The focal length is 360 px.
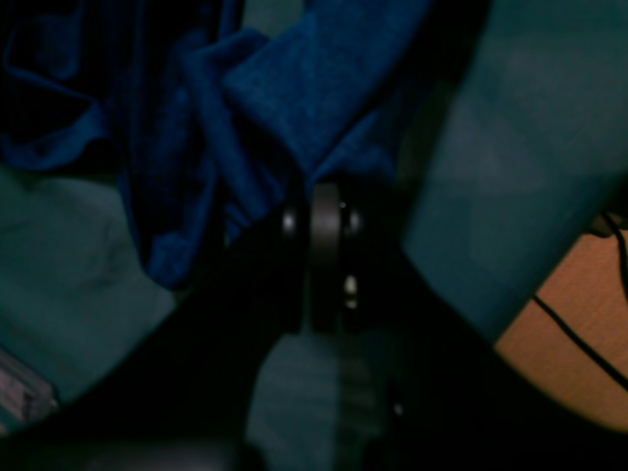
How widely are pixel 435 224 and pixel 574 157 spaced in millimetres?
56

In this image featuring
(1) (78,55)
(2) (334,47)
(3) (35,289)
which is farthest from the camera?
(3) (35,289)

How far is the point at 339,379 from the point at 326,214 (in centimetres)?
13.6

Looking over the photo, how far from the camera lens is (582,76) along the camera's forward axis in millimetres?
122

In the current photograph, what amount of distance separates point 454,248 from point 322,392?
0.117 meters

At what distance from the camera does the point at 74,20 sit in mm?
165

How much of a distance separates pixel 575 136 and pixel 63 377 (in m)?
0.366

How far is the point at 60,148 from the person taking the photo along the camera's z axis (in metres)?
0.197

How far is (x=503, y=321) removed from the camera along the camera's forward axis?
6.11 inches

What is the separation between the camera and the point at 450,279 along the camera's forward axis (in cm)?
15.7

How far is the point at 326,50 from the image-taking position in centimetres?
11.0

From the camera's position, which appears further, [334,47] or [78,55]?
[78,55]

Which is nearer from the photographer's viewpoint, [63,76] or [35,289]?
[63,76]

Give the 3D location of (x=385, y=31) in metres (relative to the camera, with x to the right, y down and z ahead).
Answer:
(0.022, -0.062, 0.107)

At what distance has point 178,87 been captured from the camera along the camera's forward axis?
0.156 m

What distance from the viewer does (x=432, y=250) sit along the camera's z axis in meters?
0.157

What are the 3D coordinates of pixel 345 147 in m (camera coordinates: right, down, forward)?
(0.010, -0.028, 0.114)

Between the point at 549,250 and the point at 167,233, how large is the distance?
0.572 ft

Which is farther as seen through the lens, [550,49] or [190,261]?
[190,261]

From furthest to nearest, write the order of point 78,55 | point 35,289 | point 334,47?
point 35,289 → point 78,55 → point 334,47

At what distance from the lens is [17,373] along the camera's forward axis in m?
0.280

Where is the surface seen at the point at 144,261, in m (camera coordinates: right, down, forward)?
(-0.087, 0.013, 0.184)

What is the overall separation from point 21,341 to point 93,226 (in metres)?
0.149
